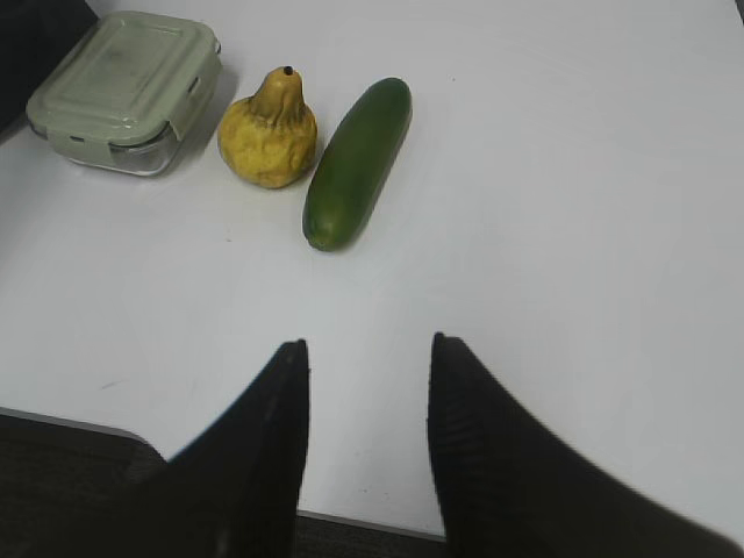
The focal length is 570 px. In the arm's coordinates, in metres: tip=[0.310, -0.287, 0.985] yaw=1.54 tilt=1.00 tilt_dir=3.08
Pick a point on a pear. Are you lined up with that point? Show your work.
Pear: pixel (269, 130)
Spot straight below the gripper: (344, 529)
Offset right in the picture ≈ -0.055 m
Offset up in the picture ≈ 0.242 m
Picture right, in the arm's axes = (cos(yaw), sin(yaw)) = (cos(1.54), sin(1.54)) = (0.031, 1.000)
Picture up, in the arm's axes = (-sin(yaw), cos(yaw)) = (-1.000, 0.031)
Move = offset right * picture right + offset up * picture up = -0.055 * (0.031, 1.000) + 0.242 * (-1.000, 0.031) = (-0.244, -0.047) m
New position = tip + move = (0.310, -0.287) + (-0.244, -0.047) = (0.066, -0.334) m
Distance to move = sqrt((-0.244)^2 + (-0.047)^2) = 0.248 m
Lined up (within 0.02 m)? 0.248 >= 0.02, so no
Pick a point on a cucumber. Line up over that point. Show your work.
Cucumber: pixel (357, 161)
Spot straight below the gripper: (344, 529)
Offset right in the picture ≈ 0.006 m
Offset up in the picture ≈ 0.233 m
Picture right, in the arm's axes = (cos(yaw), sin(yaw)) = (cos(1.54), sin(1.54)) = (0.031, 1.000)
Picture up, in the arm's axes = (-sin(yaw), cos(yaw)) = (-1.000, 0.031)
Move = offset right * picture right + offset up * picture up = 0.006 * (0.031, 1.000) + 0.233 * (-1.000, 0.031) = (-0.233, 0.013) m
New position = tip + move = (0.310, -0.287) + (-0.233, 0.013) = (0.077, -0.274) m
Distance to move = sqrt((-0.233)^2 + 0.013^2) = 0.233 m
Lined up to begin with (within 0.02 m)? 0.233 >= 0.02, so no
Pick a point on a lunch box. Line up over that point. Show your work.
Lunch box: pixel (126, 92)
Spot straight below the gripper: (344, 529)
Offset right in the picture ≈ -0.156 m
Offset up in the picture ≈ 0.273 m
Picture right, in the arm's axes = (cos(yaw), sin(yaw)) = (cos(1.54), sin(1.54)) = (0.031, 1.000)
Picture up, in the arm's axes = (-sin(yaw), cos(yaw)) = (-1.000, 0.031)
Move = offset right * picture right + offset up * picture up = -0.156 * (0.031, 1.000) + 0.273 * (-1.000, 0.031) = (-0.278, -0.148) m
New position = tip + move = (0.310, -0.287) + (-0.278, -0.148) = (0.032, -0.435) m
Distance to move = sqrt((-0.278)^2 + (-0.148)^2) = 0.315 m
Lined up to begin with (within 0.02 m)? 0.315 >= 0.02, so no
